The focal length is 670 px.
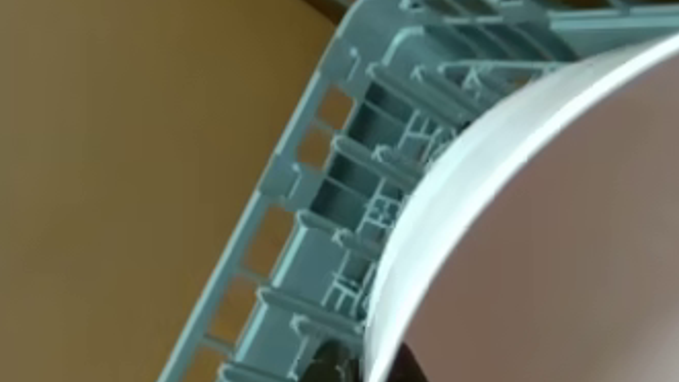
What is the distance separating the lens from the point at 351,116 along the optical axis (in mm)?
488

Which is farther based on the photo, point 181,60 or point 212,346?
point 181,60

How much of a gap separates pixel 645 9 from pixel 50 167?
503 mm

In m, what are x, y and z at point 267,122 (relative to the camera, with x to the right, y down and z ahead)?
(-0.074, -0.072, 0.697)

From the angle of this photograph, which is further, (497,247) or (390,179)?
(390,179)

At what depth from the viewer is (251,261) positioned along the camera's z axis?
491mm

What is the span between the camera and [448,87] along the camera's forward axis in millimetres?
457

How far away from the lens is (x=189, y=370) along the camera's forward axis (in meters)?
0.471

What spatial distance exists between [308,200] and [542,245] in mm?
369

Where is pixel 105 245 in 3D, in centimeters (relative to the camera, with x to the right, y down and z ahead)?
(-21.7, 5.0, 63.6)

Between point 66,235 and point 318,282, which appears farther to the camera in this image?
point 66,235

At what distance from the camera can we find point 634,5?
1.010 feet

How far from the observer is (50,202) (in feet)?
1.987

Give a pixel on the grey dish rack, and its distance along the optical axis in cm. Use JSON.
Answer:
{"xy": [302, 212], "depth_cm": 47.5}

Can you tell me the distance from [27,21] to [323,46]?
0.288m

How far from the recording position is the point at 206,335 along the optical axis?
0.461m

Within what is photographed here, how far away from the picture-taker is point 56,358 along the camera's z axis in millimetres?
632

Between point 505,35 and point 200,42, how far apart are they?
0.349m
